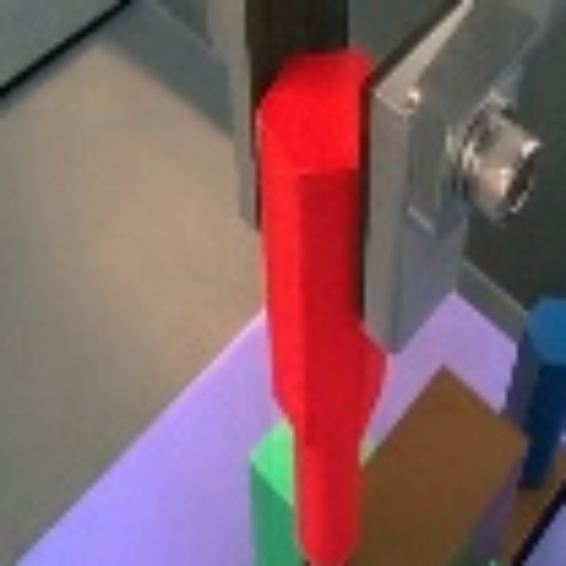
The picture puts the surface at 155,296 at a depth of 43.3 centimetres.
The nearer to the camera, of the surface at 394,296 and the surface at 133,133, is the surface at 394,296.
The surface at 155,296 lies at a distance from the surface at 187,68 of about 13.7 centimetres.
